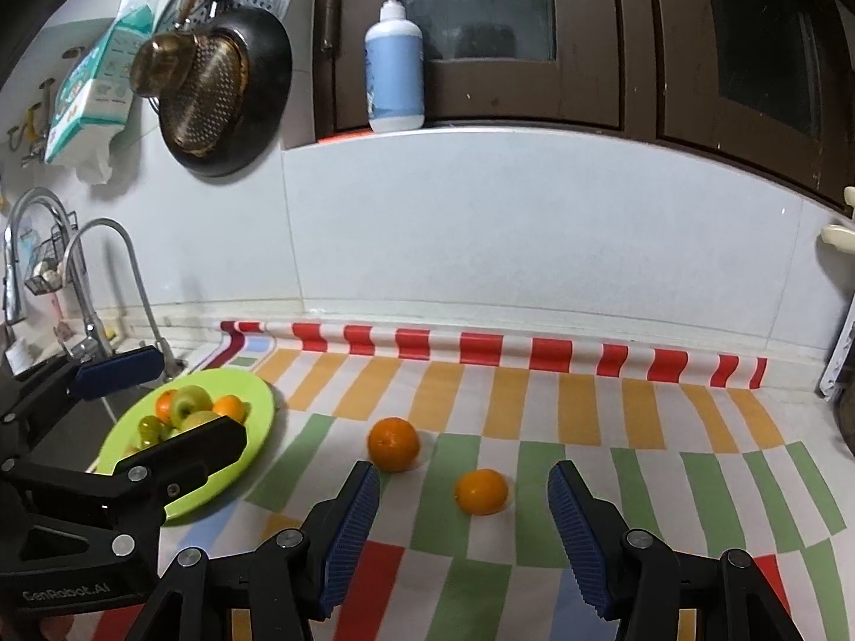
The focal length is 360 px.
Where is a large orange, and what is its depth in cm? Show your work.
Pixel: (394, 439)
Edges: (393, 417), (393, 472)
Size in the image = 472 - 417 = 55 px
Real size ≈ 4.1 cm
Distance = focal length × real size / size in the image = 360 × 4.1 / 55 = 26.8 cm
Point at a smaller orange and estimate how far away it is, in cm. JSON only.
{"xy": [227, 407], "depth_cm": 28.8}
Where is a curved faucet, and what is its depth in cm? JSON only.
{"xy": [171, 367], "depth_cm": 40.9}
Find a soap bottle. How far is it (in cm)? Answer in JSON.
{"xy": [400, 80], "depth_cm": 27.3}
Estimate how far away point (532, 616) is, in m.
0.175
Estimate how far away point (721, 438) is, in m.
0.288
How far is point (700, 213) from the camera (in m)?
0.285
